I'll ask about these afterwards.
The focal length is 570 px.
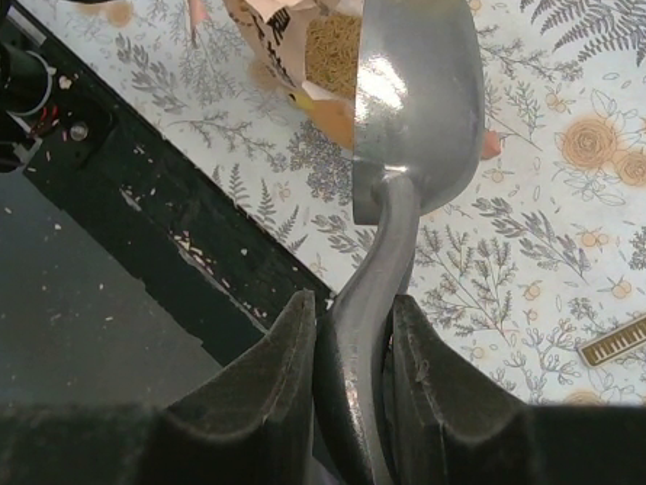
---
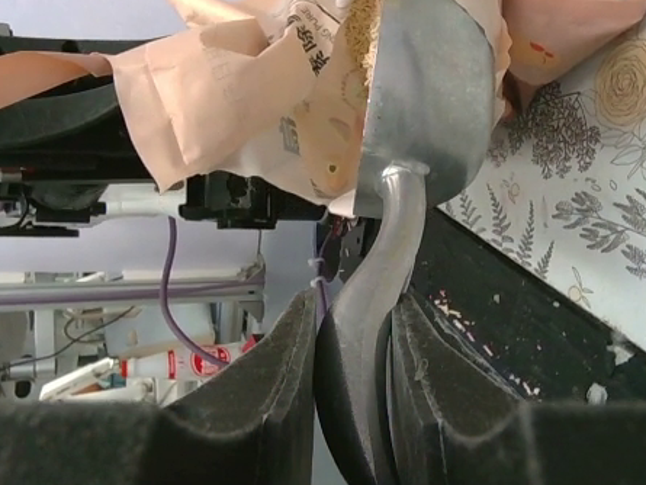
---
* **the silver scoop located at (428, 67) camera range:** 16.2 cm.
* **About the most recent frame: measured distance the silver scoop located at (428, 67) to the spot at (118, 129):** 17.7 cm.
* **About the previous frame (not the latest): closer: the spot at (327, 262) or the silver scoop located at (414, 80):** The silver scoop located at (414, 80).
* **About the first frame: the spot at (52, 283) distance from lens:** 59.9 cm.
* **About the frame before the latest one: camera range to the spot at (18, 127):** 61.3 cm.
